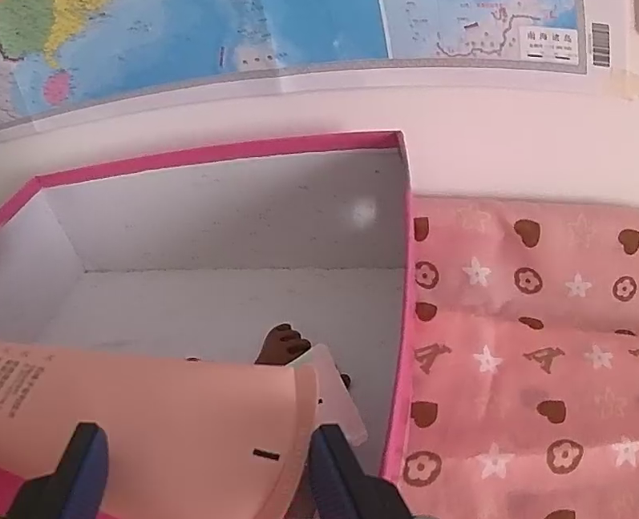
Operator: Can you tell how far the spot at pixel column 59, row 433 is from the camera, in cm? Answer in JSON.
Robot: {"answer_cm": 11.9}
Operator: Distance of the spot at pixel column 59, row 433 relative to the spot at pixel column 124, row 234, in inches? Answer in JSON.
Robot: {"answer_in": 11.1}
